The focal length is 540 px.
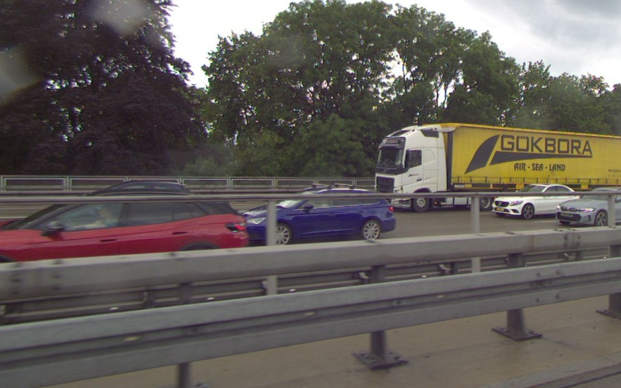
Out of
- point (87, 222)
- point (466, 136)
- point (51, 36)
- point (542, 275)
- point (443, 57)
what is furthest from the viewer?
point (443, 57)

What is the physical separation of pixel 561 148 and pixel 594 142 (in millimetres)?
2596

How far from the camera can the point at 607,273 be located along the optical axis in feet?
14.3

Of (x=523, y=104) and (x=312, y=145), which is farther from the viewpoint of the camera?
(x=523, y=104)

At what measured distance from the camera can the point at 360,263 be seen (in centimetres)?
373

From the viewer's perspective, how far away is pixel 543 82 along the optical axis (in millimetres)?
60335

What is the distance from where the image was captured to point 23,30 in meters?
32.2

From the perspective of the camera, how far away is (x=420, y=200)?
24.5 m

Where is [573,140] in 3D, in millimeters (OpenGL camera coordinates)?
(14631, 2865, -27996)

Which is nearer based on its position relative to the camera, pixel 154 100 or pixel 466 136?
pixel 466 136

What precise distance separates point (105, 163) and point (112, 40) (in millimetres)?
7962

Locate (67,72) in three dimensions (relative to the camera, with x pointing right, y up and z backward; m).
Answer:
(-14.46, 7.10, -34.61)

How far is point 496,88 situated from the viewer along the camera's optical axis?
144 ft

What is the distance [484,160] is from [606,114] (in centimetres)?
4201

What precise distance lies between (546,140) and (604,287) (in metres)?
24.6

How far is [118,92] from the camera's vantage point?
34114 mm

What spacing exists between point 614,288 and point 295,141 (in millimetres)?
36022

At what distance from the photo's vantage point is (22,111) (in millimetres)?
33329

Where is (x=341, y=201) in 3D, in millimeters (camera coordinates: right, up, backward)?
(870, -196, -14501)

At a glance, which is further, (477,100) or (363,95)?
(477,100)

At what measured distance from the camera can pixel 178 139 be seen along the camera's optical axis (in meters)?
47.0

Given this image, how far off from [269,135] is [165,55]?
27.4 ft

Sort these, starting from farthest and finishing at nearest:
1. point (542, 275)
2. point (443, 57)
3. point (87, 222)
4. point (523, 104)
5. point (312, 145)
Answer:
point (523, 104) > point (443, 57) > point (312, 145) > point (87, 222) > point (542, 275)
